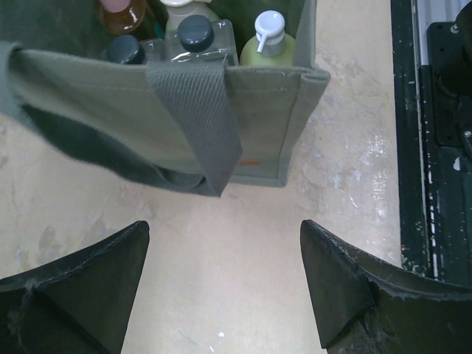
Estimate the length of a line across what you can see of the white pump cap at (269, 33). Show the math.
Physical size ≈ 2.8 cm
Endpoints: (257, 33), (284, 33)
Apparent size = 284 - 257 = 27 px
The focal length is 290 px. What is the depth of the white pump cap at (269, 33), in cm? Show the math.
Depth = focal length * physical size / apparent size = 290 * 2.8 / 27 = 30.1 cm
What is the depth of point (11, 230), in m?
0.452
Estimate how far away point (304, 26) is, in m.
0.146
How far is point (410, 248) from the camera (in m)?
0.384
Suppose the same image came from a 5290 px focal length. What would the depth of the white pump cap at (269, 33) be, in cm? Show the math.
Depth = focal length * physical size / apparent size = 5290 * 2.8 / 27 = 548.6 cm
